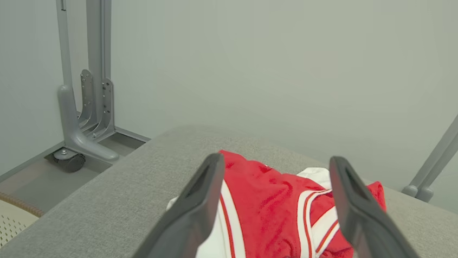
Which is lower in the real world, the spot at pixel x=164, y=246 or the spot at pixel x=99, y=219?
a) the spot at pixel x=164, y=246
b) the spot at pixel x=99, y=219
b
